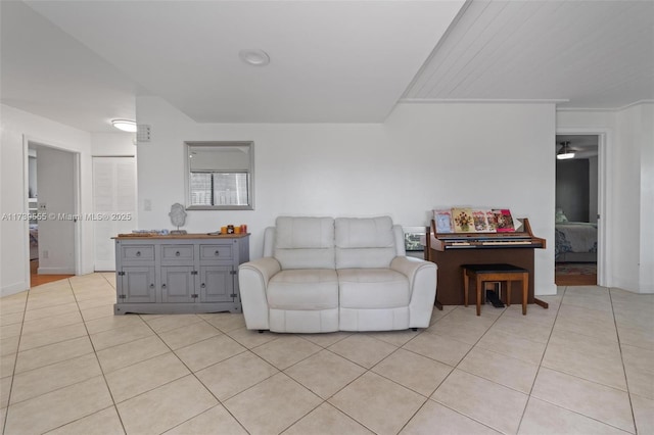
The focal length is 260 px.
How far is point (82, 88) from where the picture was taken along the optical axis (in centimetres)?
289

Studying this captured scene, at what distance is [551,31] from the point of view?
1938mm

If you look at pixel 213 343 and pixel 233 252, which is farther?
pixel 233 252

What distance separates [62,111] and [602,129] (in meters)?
7.27

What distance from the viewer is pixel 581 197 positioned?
23.2ft

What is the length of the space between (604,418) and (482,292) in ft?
5.55

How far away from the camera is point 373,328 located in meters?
2.27

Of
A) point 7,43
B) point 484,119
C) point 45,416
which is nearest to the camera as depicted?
point 45,416

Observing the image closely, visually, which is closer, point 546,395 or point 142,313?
point 546,395

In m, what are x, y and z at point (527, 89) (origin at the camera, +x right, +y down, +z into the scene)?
(2.20, -1.41, 2.89)

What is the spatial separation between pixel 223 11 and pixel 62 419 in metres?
2.33

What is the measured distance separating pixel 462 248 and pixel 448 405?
5.76 ft

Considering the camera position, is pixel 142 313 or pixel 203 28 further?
pixel 142 313

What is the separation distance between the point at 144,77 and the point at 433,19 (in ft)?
7.14

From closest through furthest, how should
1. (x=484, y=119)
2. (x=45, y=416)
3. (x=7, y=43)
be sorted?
(x=45, y=416)
(x=7, y=43)
(x=484, y=119)

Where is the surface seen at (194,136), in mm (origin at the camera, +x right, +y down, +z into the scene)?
(-1628, -999, 3236)

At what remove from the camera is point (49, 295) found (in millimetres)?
3375

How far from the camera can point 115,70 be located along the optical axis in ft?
8.36

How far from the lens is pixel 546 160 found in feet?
10.8

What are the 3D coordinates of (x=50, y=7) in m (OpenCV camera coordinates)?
(-1.44, -1.10, 1.37)

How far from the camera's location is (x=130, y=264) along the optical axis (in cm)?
277

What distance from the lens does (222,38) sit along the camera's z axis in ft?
5.48

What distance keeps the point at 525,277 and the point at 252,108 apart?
3.28 m
